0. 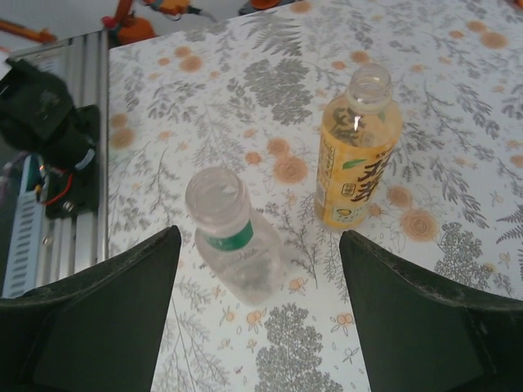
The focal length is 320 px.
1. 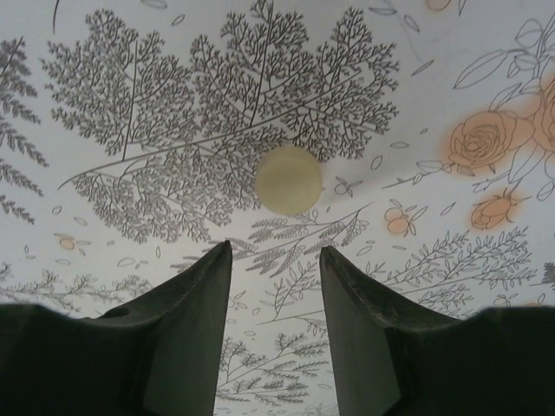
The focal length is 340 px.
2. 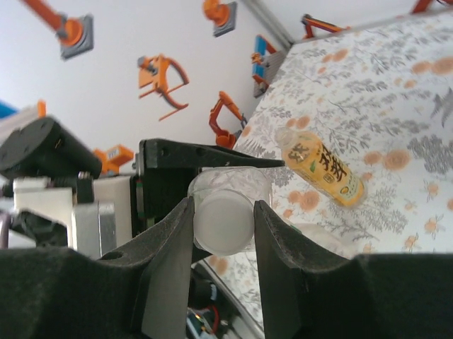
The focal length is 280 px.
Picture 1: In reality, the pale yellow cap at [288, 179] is one inch wide.
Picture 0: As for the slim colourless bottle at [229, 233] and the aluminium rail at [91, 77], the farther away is the aluminium rail.
